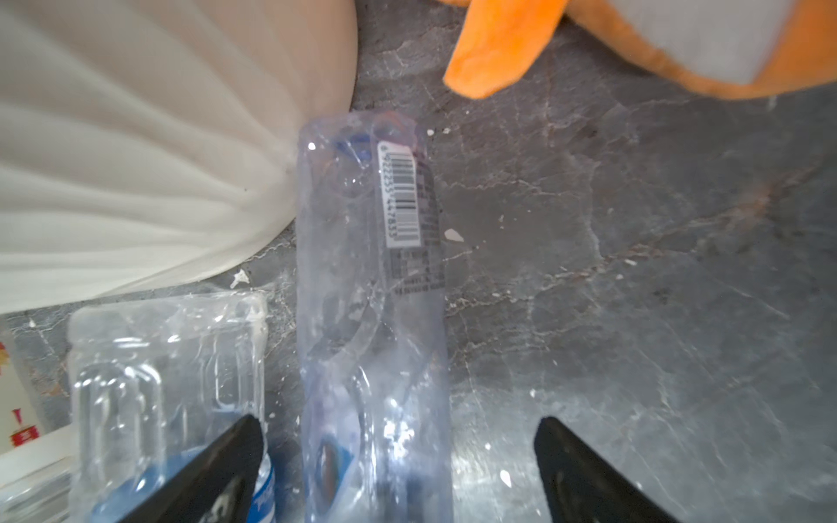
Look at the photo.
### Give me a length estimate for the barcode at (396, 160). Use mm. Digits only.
31

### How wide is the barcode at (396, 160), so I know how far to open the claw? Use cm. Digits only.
1.1

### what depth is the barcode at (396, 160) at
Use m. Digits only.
0.091

